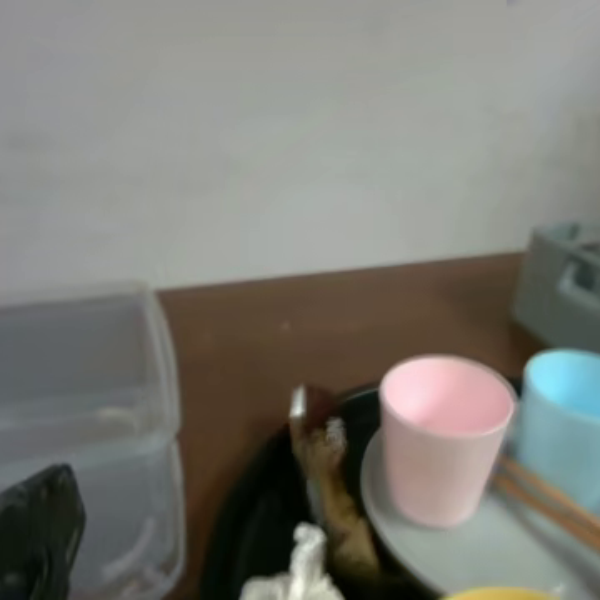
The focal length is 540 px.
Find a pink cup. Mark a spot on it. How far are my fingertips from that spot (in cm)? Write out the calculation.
Where the fingertips would meet: at (342, 492), depth ≈ 9.5 cm
Pink cup: at (449, 397), depth ≈ 34.7 cm
Forward = object depth − fingertip depth = 34.7 − 9.5 = 25.2 cm
Right of the fingertips ≈ 6.6 cm
Down from the fingertips ≈ 2.8 cm
Total distance = √(forward² + right² + down²) = √(25.2² + 6.6² + 2.8²) = 26.2 cm
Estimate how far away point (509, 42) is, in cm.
65.2
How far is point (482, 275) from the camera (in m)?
0.715
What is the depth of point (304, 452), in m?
0.350
